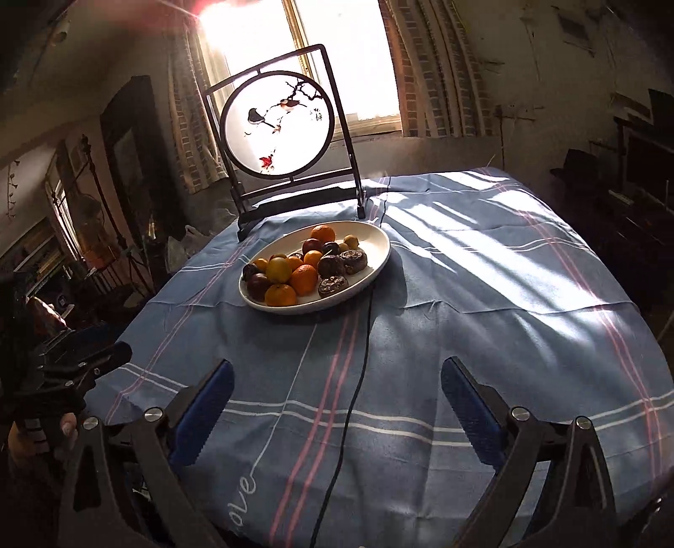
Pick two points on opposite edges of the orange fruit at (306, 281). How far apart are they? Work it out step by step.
Actual span ≈ 4.0 cm
Edge pixels: (297, 269), (313, 291)
Span in pixels = √((313 − 297)² + (291 − 269)²) = 27 px
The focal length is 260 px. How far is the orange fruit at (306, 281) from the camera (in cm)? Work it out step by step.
Depth = focal length × actual span / span in pixels = 260 × 4.0 / 27 = 38.5 cm
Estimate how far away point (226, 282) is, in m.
0.465
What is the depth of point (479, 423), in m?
0.072
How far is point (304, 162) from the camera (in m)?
0.616
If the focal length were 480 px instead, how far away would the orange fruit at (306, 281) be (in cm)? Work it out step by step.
Depth = focal length × actual span / span in pixels = 480 × 4.0 / 27 = 71.1 cm
